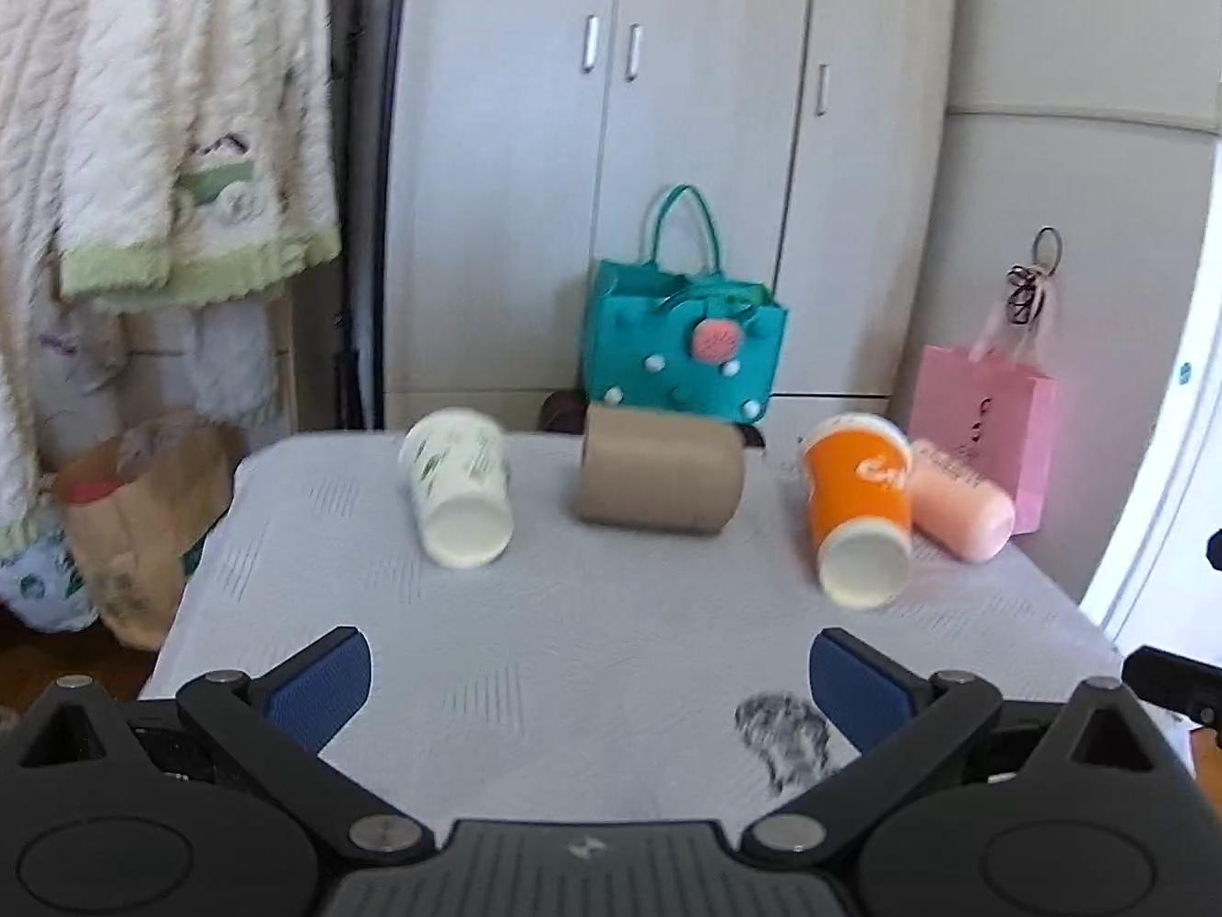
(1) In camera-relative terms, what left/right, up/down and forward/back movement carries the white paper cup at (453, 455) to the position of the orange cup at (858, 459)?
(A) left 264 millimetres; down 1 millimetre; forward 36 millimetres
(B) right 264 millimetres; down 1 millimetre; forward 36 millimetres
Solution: B
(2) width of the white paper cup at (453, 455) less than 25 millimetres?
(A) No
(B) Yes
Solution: A
